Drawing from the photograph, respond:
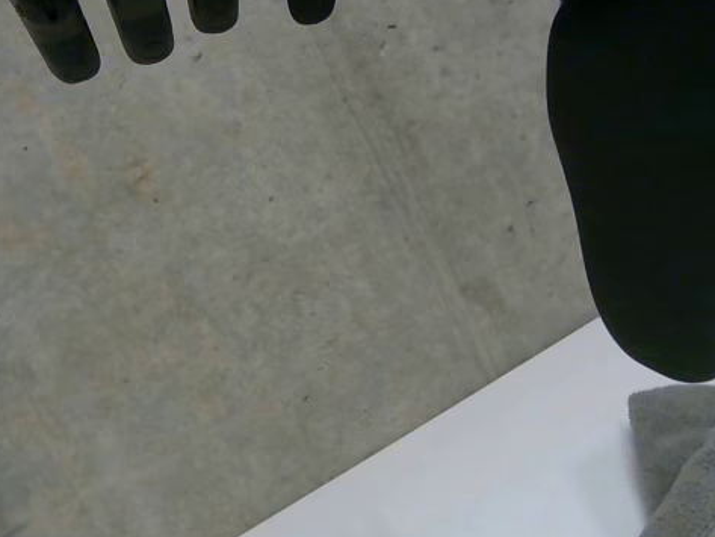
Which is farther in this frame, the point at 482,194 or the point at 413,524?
the point at 482,194

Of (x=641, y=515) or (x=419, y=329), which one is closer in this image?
(x=641, y=515)

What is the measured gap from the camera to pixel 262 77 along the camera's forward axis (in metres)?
0.637

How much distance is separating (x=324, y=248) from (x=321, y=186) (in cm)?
7.0

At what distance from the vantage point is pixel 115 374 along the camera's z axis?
2.089ft

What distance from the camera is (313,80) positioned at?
64.9 centimetres

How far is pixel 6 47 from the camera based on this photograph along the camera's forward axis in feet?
1.900

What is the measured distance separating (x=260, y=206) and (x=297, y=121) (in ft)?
0.335

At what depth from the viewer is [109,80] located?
60.4 cm

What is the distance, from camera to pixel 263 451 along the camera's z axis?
0.681 m

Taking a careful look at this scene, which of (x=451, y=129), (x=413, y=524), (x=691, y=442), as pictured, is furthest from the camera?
(x=451, y=129)

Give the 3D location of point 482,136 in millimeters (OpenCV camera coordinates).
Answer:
(147, -155, 699)

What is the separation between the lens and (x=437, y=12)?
672mm

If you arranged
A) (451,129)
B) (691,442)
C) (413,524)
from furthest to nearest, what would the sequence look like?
(451,129) > (413,524) > (691,442)

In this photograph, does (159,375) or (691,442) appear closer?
(691,442)

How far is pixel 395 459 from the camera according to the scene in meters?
0.678

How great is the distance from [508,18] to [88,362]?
0.615 m

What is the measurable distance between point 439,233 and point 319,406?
24.3cm

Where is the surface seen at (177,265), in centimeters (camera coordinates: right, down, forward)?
(-19.6, -0.4, 63.8)

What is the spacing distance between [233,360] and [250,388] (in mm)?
37

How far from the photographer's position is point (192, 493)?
26.32 inches

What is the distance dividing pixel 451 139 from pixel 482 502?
388mm

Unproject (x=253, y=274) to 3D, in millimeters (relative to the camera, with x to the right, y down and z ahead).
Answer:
(-116, 6, 657)
